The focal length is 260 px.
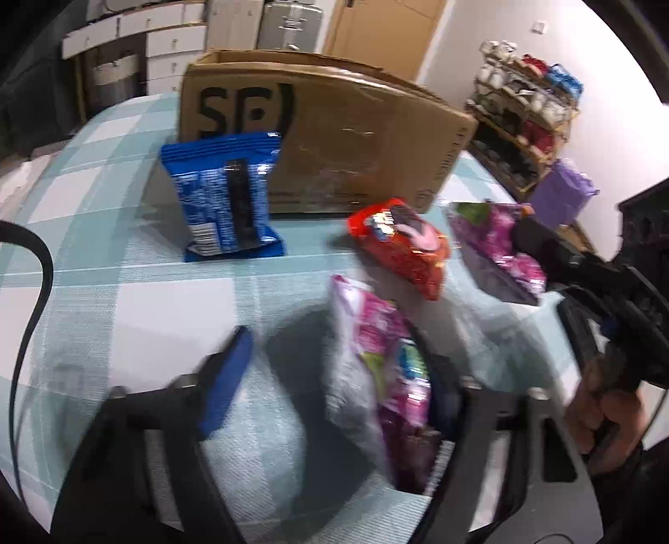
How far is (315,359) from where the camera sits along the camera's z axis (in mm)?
145

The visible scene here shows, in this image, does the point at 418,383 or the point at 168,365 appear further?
the point at 168,365

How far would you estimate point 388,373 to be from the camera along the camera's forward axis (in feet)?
0.29

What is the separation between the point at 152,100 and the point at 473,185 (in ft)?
2.05

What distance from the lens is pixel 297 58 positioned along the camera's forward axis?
0.719ft

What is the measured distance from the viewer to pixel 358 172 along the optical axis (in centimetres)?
19.7

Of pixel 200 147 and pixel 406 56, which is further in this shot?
pixel 406 56

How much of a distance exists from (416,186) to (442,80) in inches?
114.17

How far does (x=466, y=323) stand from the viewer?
0.18m

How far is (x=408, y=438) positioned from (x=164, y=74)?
81.48 inches

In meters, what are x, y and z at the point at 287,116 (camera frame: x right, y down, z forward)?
(-0.027, -0.095, 0.147)

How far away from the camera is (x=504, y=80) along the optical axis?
124.9cm

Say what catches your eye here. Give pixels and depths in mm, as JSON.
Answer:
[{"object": "red snack bag", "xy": [402, 247], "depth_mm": 182}, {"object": "pink snack bag", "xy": [385, 376], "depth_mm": 88}, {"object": "blue snack bag", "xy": [226, 196], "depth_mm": 142}, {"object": "cardboard box", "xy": [335, 138], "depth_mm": 169}]

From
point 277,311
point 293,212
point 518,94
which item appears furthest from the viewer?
point 518,94

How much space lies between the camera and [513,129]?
136.5 cm

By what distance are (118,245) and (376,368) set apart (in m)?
0.20

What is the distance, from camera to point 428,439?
64mm

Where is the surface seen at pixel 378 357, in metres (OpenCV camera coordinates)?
(0.020, 0.038, 0.096)
